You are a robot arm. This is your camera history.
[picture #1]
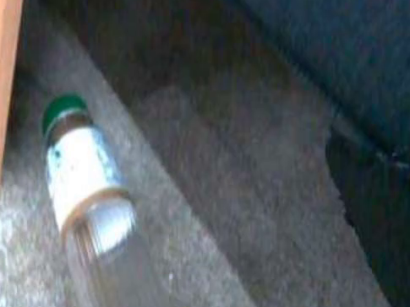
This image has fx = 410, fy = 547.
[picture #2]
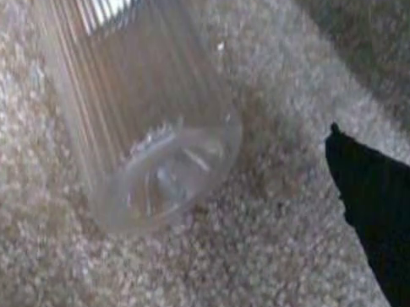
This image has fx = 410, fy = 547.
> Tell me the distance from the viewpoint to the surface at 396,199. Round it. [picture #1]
Maybe 11 cm.
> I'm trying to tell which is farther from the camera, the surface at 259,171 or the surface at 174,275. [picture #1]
I think the surface at 259,171.
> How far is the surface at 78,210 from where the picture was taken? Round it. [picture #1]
Estimated at 26 cm.
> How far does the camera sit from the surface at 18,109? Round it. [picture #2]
15 cm.
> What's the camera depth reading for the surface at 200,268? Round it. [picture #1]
Roughly 33 cm from the viewpoint.
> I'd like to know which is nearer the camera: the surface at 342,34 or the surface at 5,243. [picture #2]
Going with the surface at 5,243.
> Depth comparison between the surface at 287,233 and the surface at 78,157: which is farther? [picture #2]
The surface at 287,233, it's more distant.
